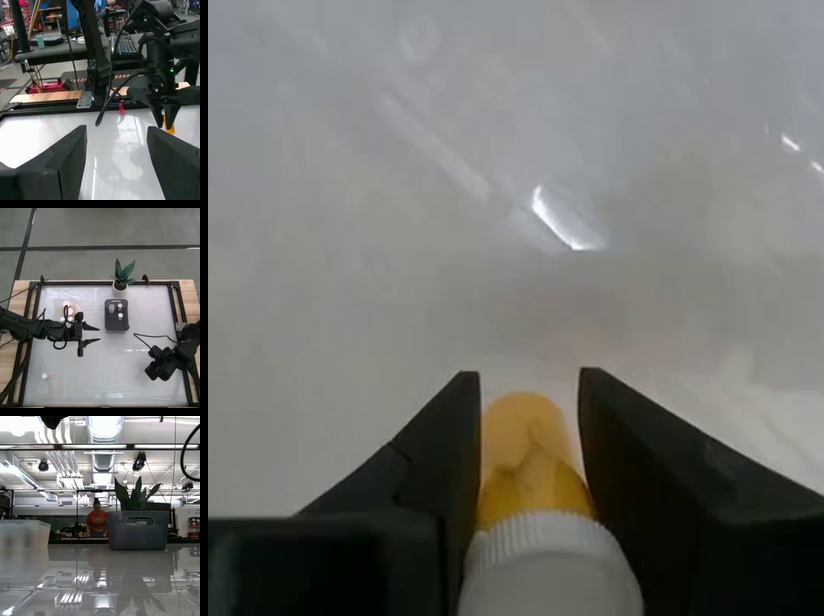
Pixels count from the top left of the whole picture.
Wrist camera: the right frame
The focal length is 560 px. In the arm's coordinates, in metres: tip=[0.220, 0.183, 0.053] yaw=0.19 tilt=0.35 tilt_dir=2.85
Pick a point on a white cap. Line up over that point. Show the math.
White cap: at (540, 562)
Spot straight below the gripper: (540, 402)
Gap right in the image ≈ 0.010 m
Gap up in the image ≈ -0.002 m
Image right, in the arm's axes = (cos(yaw), sin(yaw)) = (cos(0.19), sin(0.19)) = (0.982, 0.189)
Image up, in the arm's axes = (-sin(yaw), cos(yaw)) = (-0.189, 0.982)
Move = gap right × image right + gap up × image up = 0.010 × (0.982, 0.189) + (-0.002) × (-0.189, 0.982) = (0.010, 0.000) m
Target = tip + move = (0.220, 0.183) + (0.010, 0.000) = (0.230, 0.183) m
Distance to move = √(0.010² + 0.000²) = 0.010 m
Lined up to begin with (within 0.02 m)? 0.010 < 0.02, so yes
